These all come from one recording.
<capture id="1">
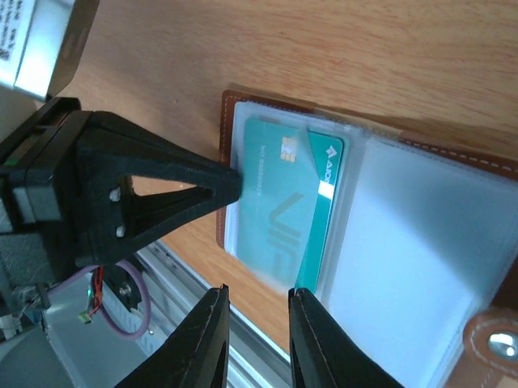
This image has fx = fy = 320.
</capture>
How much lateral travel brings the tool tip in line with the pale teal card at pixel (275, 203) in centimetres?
0.8 cm right
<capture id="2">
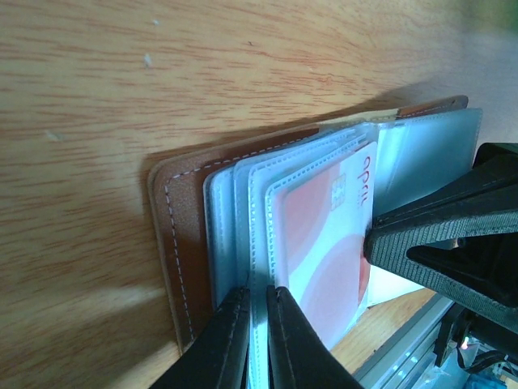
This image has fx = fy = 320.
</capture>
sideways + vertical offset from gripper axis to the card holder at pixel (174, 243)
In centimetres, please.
2.1 cm left, 2.7 cm up
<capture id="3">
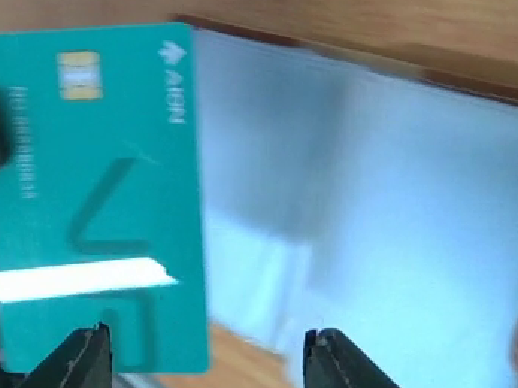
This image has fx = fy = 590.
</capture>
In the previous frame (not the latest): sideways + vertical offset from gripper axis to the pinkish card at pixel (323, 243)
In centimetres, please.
2.2 cm right, 1.0 cm up
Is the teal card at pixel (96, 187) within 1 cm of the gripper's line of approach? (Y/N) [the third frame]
N
